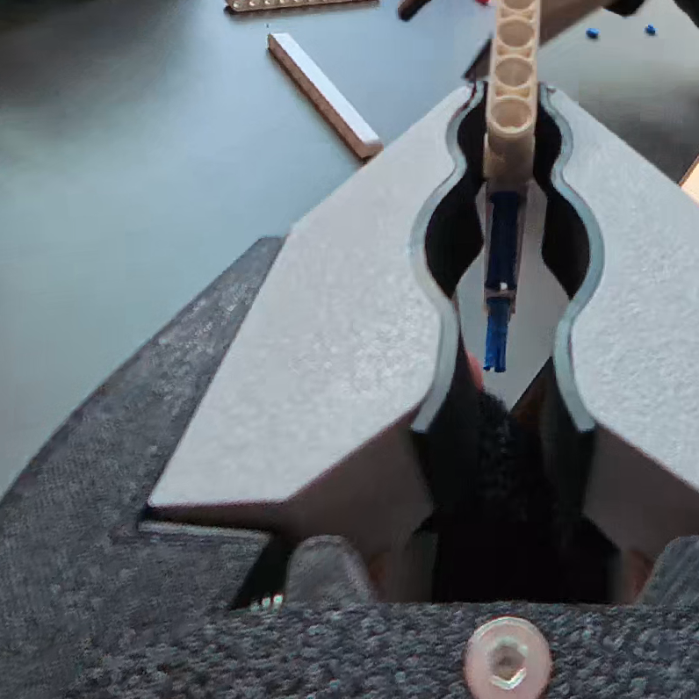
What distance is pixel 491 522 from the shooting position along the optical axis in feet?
0.611

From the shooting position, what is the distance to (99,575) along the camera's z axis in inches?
2.81

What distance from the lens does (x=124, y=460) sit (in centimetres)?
7.9

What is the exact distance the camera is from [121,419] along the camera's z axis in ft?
0.271

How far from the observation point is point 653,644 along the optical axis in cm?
5.4

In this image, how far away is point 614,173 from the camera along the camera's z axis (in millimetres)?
99

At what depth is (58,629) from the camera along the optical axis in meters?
0.069

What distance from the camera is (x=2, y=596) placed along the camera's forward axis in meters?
0.072
